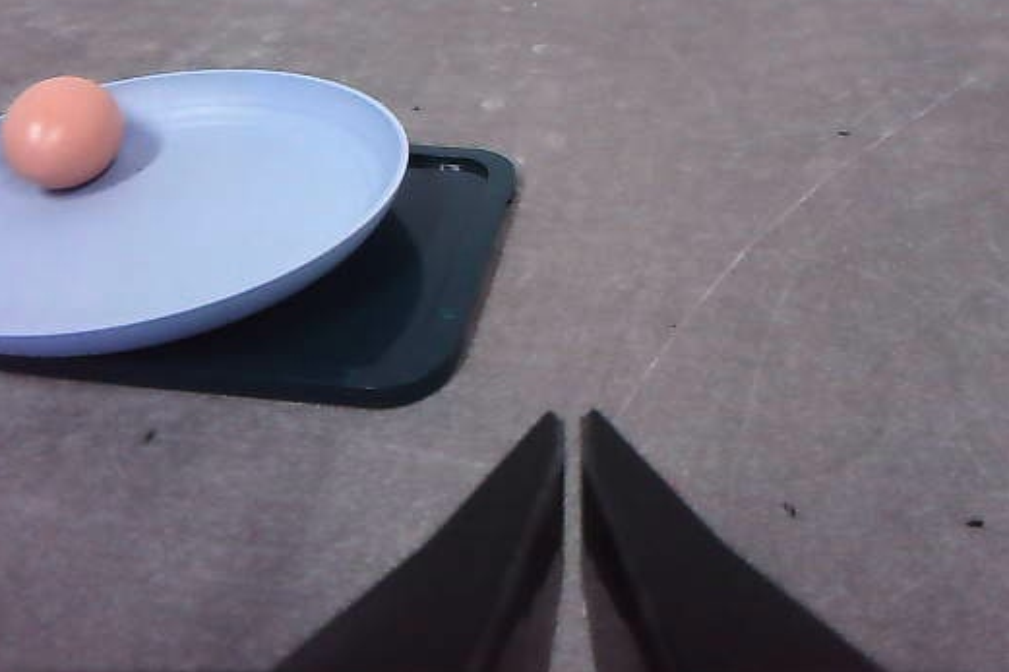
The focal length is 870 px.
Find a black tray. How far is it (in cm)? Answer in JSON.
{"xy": [372, 337], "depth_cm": 30.8}
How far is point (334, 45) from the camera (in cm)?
54.4
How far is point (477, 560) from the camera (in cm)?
8.2
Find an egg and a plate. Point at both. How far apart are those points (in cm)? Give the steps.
Egg: at (62, 128), depth ≈ 35.9 cm
Plate: at (248, 181), depth ≈ 38.4 cm
Offset across the image ≈ 6.9 cm
Depth offset = 38.4 - 35.9 = 2.5 cm
Total distance = √(offset across the image² + depth offset²) = √(6.9² + 2.5²) = 7.3 cm
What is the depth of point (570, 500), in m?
0.252
